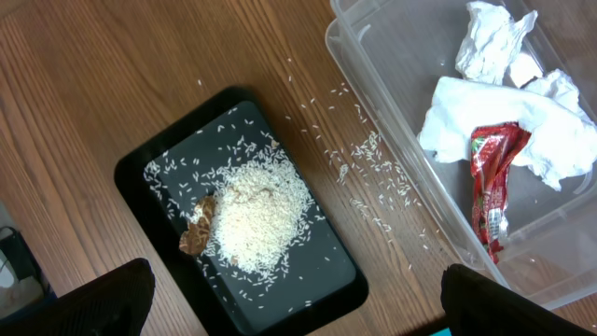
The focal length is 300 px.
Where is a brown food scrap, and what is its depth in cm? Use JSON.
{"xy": [196, 237], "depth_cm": 34.8}
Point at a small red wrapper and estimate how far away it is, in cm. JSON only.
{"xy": [498, 141], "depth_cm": 29.5}
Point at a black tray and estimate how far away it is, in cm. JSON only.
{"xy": [324, 280], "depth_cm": 36.0}
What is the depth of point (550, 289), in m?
0.247
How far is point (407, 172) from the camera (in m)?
0.343
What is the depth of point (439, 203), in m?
0.339
